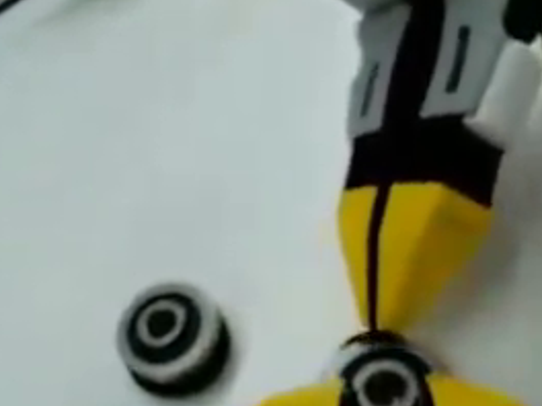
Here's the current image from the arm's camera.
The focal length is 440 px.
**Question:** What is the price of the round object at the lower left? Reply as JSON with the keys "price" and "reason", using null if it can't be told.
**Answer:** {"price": null, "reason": "The photo does not show what the object costs."}

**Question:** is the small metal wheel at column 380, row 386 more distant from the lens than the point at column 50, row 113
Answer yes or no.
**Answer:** No

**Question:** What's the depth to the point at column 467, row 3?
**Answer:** 12.3 cm

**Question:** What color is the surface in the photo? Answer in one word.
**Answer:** White

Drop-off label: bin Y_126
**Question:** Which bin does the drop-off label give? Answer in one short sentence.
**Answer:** The label gives bin Y_126.

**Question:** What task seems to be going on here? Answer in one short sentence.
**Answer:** A gripper seems to be handling small round parts with ringed tops.

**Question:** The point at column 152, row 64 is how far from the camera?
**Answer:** 38.3 cm

